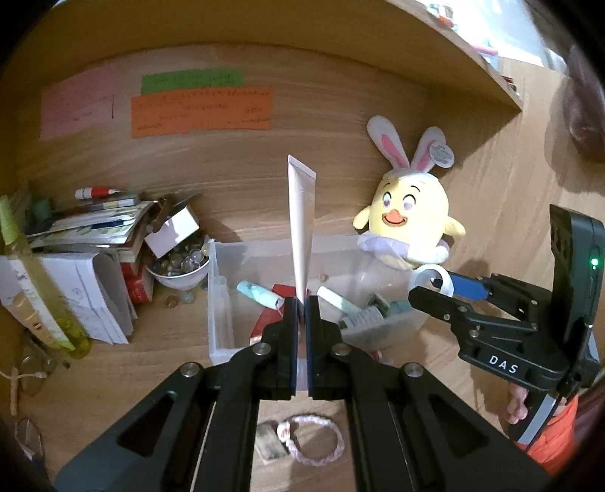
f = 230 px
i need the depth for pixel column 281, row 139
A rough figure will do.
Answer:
13 inches
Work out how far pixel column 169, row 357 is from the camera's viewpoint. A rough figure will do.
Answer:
9 inches
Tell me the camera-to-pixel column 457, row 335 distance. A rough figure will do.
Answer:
5 inches
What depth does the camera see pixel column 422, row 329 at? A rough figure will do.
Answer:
12 inches
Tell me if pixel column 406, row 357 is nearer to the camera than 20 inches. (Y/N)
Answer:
Y
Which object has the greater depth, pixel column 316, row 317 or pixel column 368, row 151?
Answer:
Pixel column 368, row 151
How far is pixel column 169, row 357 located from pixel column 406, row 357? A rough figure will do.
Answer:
12 inches
